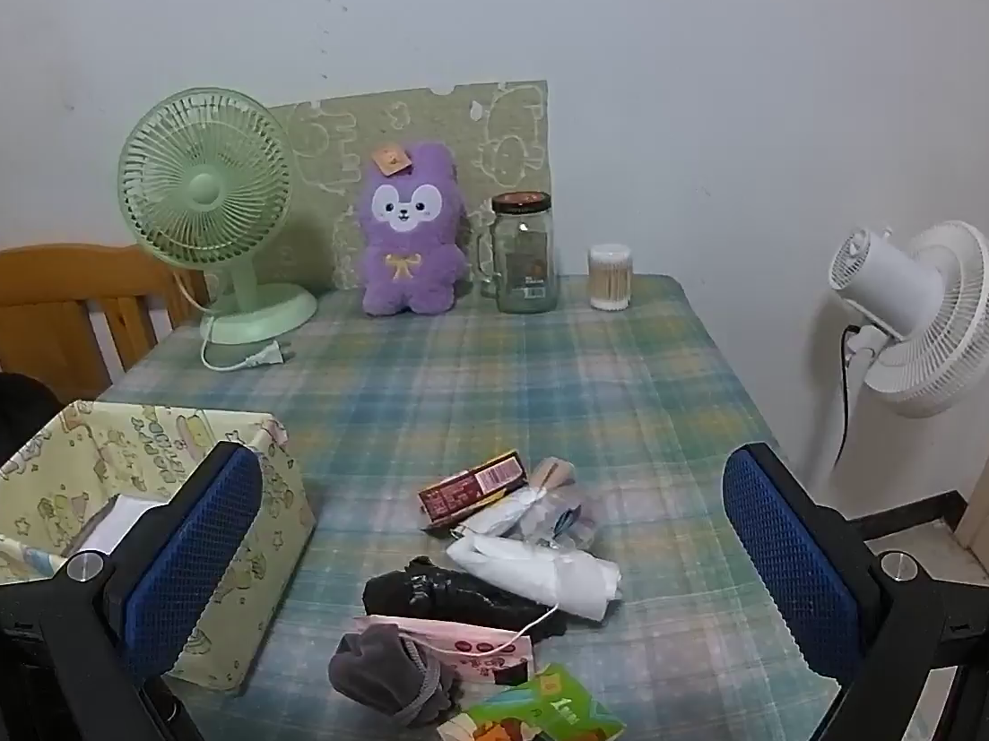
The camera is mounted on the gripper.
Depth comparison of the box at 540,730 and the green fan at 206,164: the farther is the green fan.
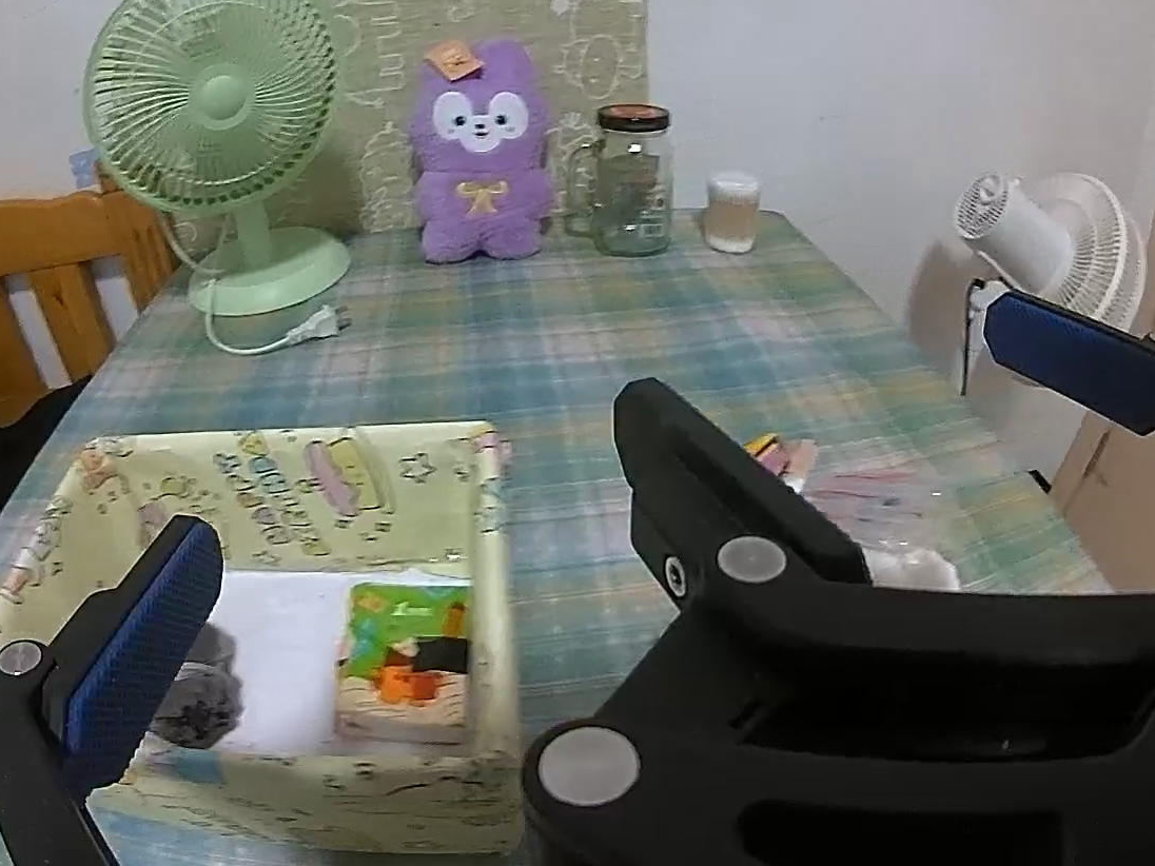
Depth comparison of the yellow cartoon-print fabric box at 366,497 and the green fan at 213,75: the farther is the green fan.
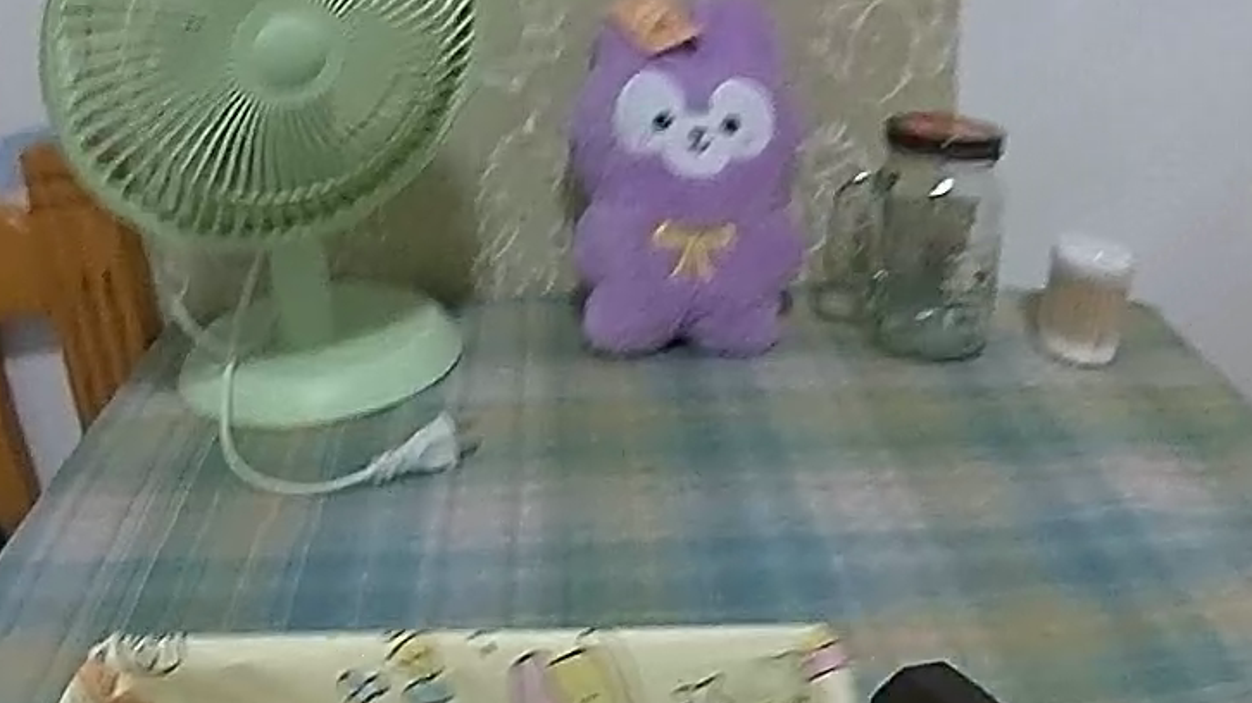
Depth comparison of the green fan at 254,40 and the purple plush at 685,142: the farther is the purple plush.
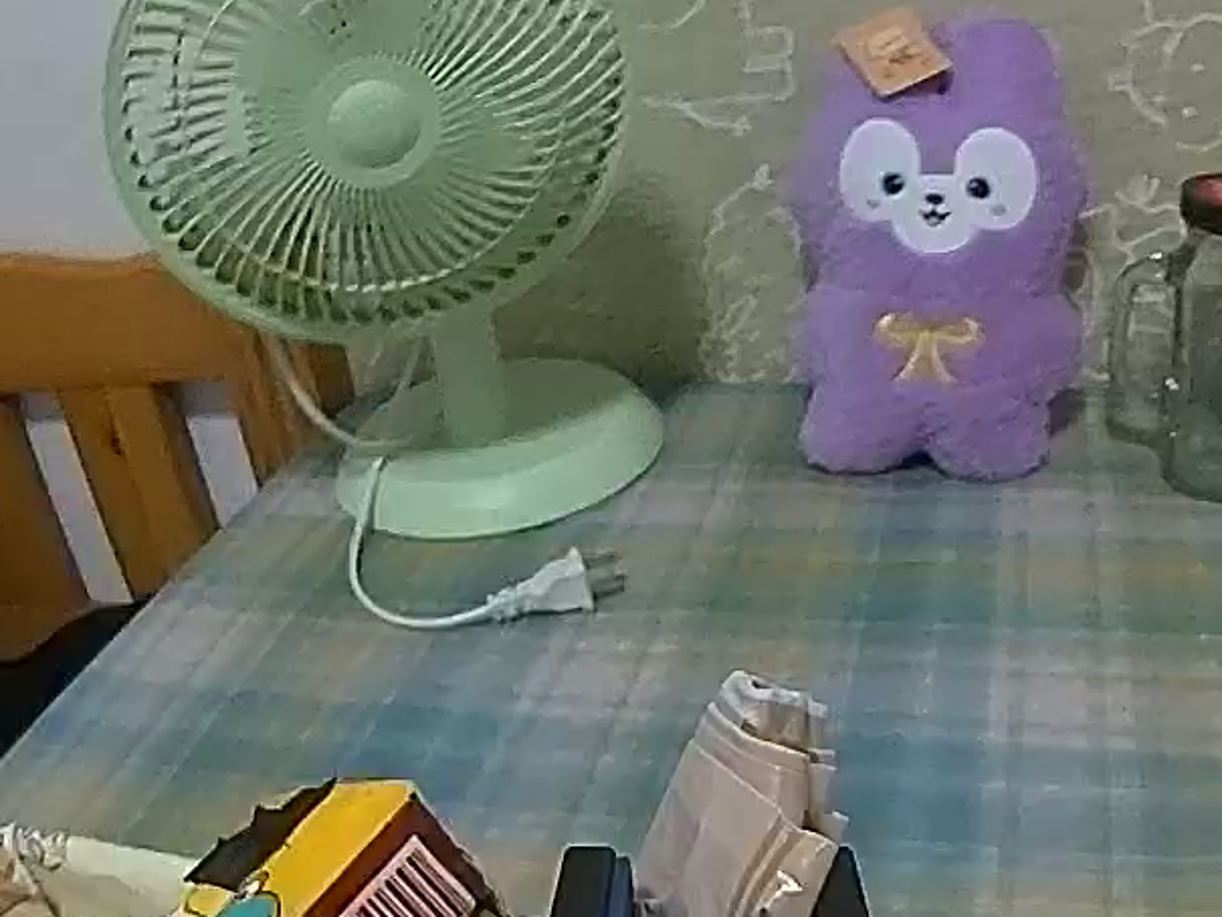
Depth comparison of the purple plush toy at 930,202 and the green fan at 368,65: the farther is the purple plush toy.
